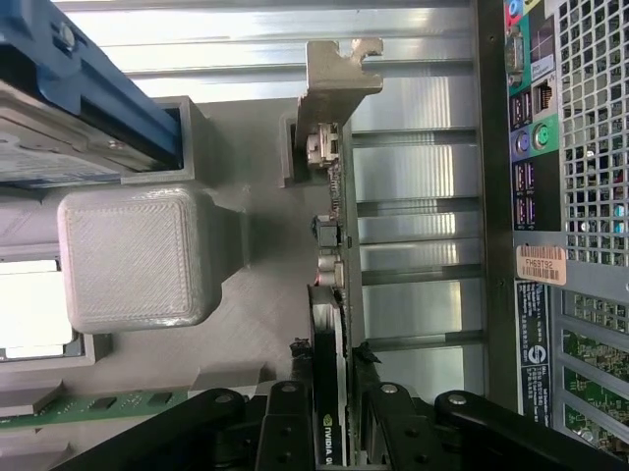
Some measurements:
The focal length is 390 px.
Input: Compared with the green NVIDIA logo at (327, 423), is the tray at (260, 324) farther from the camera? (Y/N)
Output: Y
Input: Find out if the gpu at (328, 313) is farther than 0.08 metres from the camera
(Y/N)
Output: Y
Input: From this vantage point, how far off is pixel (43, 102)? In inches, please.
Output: 3.2 inches
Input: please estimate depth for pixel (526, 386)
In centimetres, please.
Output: 21.4 centimetres
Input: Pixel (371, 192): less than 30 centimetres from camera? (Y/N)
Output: Y
